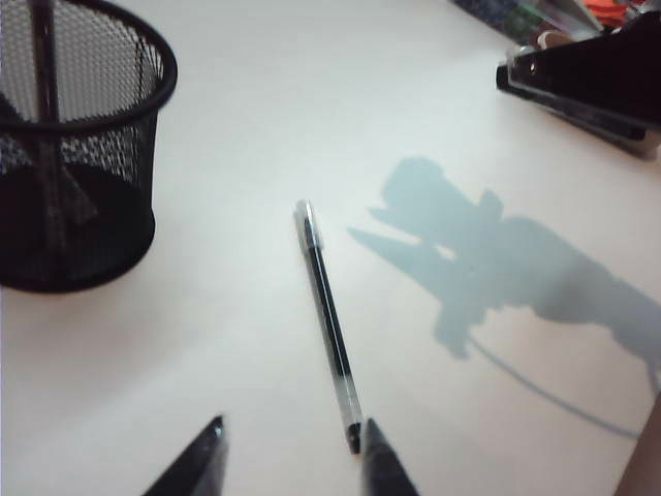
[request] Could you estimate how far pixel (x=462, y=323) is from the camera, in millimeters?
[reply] 281 millimeters
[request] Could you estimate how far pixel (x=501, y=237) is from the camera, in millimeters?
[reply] 349 millimeters
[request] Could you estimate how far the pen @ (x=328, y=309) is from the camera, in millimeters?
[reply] 249 millimeters
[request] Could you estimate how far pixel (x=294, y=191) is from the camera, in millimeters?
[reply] 304 millimeters
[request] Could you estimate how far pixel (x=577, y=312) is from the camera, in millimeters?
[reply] 323 millimeters
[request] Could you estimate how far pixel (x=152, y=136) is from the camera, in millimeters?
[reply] 189 millimeters
